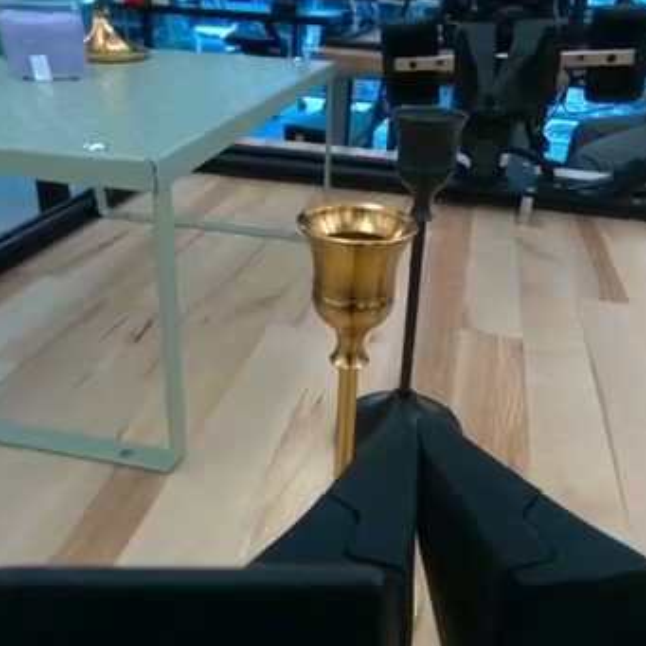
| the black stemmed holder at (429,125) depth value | 25.0 centimetres |
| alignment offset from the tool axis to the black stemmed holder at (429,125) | right: 1.7 centimetres, up: 5.3 centimetres |
